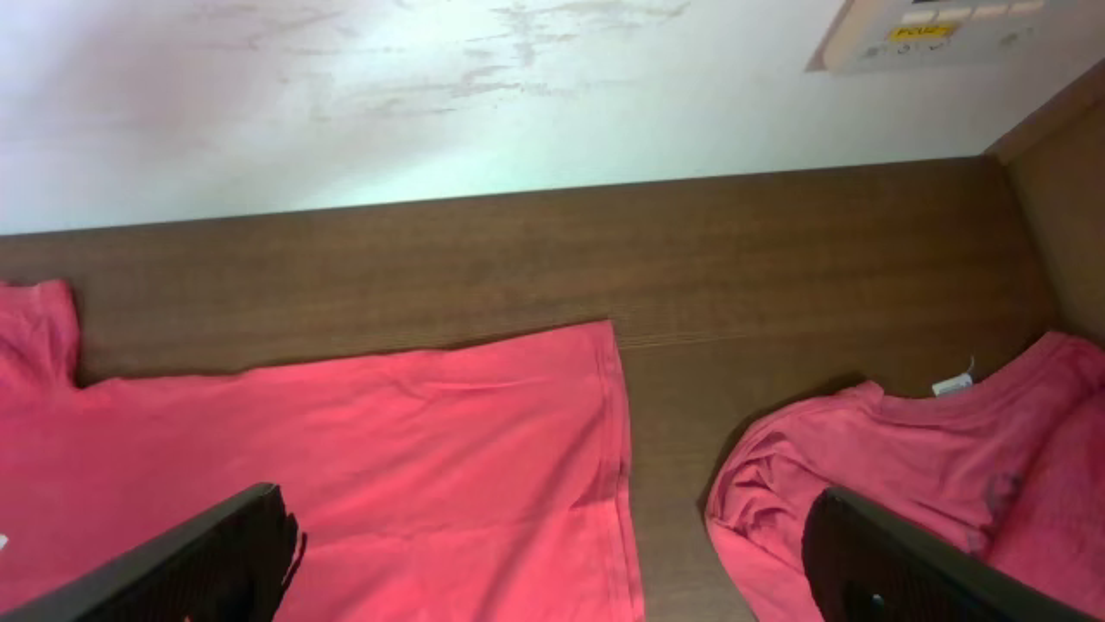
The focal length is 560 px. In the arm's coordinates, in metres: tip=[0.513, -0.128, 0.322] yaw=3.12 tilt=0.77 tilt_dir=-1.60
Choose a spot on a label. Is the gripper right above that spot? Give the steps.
Label: pixel (934, 31)
Spot straight below the gripper: (542, 510)
Error right in the picture ≈ 0.229 m
Error up in the picture ≈ 0.270 m
Picture right, in the arm's axes = (cos(yaw), sin(yaw)) = (cos(3.12), sin(3.12)) = (-1.000, 0.022)
Picture up, in the arm's axes = (-sin(yaw), cos(yaw)) = (-0.022, -1.000)
Move = error right · picture right + error up · picture up = 0.229 · (-1.000, 0.022) + 0.270 · (-0.022, -1.000) = (-0.235, -0.265) m
Target = tip + move = (0.513, -0.128) + (-0.235, -0.265) = (0.278, -0.393) m
Length of the move = √((-0.235)² + (-0.265)²) = 0.354 m
Lined up (within 0.02 m)? 0.354 ≥ 0.02, so no
